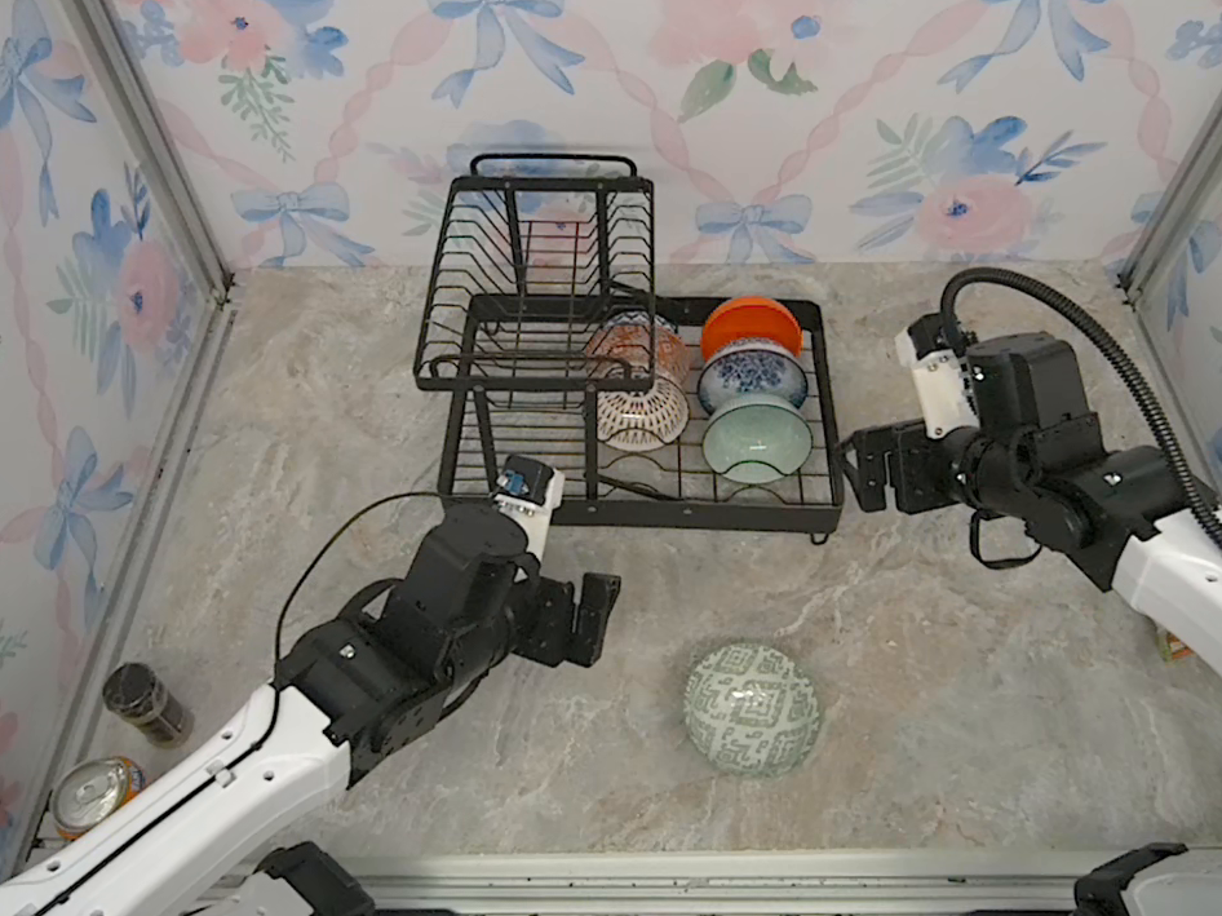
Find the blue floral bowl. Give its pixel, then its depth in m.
(751, 370), 1.073 m
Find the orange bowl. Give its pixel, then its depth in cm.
(743, 319), 107.3 cm
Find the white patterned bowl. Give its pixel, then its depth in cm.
(650, 419), 105.8 cm
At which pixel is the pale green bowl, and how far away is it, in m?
(758, 439), 1.007 m
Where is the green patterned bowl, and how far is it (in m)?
(752, 711), 0.873 m
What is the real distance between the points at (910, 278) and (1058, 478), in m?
0.69
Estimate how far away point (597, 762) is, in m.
0.85
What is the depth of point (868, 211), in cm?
119.5
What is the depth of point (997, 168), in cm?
115.0
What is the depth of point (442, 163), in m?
1.14
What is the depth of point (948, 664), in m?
0.91
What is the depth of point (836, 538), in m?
0.99
